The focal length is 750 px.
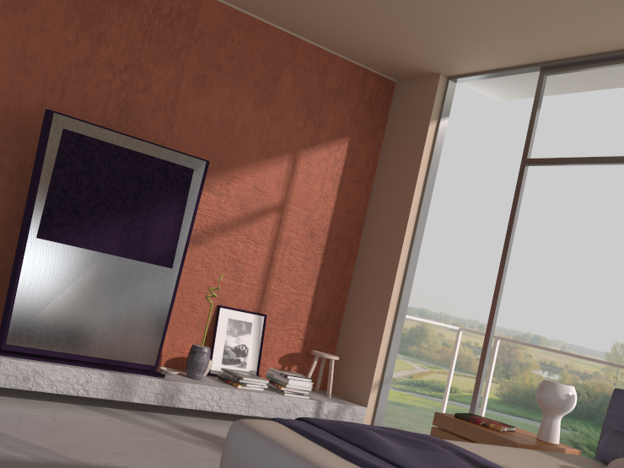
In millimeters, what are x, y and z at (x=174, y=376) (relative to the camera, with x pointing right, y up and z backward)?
(-995, -1034, -5431)

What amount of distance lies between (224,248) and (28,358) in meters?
1.82

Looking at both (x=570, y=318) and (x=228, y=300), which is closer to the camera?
(x=228, y=300)

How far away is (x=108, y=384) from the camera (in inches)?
194

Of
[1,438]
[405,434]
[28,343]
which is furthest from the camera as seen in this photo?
[28,343]

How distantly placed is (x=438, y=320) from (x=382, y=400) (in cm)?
1700

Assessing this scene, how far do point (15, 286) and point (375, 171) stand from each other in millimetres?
3366

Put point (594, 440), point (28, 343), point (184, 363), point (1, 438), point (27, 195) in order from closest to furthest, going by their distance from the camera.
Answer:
point (1, 438)
point (28, 343)
point (27, 195)
point (184, 363)
point (594, 440)

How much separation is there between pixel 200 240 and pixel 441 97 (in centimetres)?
240

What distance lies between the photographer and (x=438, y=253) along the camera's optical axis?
23.1 metres

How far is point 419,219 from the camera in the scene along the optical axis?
634cm

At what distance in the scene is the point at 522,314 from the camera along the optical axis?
22694 millimetres

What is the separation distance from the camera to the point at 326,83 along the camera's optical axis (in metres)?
6.45

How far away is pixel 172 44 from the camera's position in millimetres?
5641

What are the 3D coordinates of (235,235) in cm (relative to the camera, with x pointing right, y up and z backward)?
(-62, -1, -605)

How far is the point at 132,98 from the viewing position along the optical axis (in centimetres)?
550

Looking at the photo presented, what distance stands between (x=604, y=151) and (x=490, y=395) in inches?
323

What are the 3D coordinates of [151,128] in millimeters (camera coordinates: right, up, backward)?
(-1208, 792, -5594)

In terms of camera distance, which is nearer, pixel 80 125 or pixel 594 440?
pixel 80 125

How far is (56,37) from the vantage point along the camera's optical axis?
516 centimetres

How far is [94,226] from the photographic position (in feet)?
16.3

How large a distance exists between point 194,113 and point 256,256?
1276 millimetres

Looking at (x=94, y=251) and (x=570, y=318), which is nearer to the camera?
(x=94, y=251)
